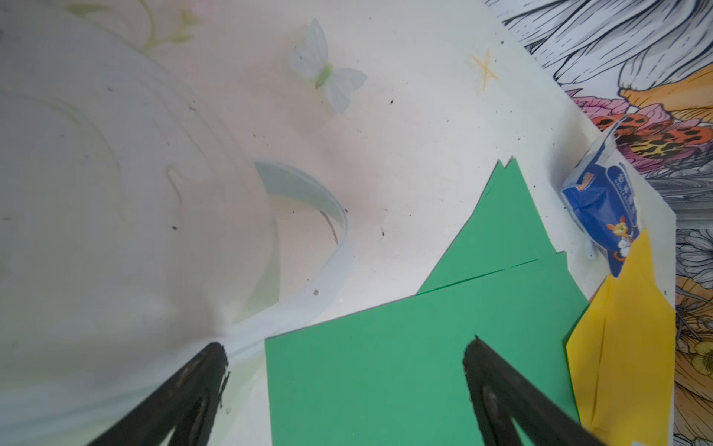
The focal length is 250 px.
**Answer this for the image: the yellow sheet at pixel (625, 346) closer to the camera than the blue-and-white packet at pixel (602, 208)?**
No

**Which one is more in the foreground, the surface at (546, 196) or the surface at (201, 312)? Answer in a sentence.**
Between the surface at (546, 196) and the surface at (201, 312), the lens is nearest to the surface at (201, 312).

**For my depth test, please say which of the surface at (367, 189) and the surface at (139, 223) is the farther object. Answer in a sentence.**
Seen from the camera, of the surface at (367, 189) and the surface at (139, 223) the further one is the surface at (367, 189).

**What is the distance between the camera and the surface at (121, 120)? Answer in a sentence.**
The estimated depth of the surface at (121, 120) from the camera is 0.09 meters.

